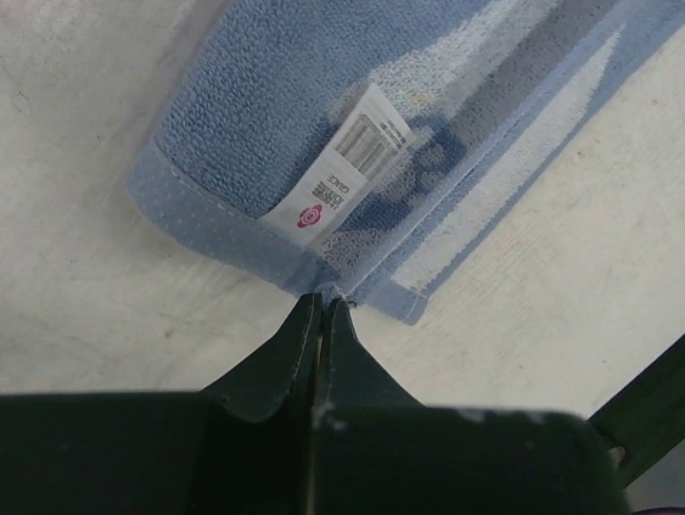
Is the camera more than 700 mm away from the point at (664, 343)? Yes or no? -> No
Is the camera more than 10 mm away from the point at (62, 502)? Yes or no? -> Yes
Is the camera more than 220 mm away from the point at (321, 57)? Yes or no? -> No
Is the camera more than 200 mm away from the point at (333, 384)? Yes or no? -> No
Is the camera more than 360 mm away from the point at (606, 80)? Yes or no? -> No
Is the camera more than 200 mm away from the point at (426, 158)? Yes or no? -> No
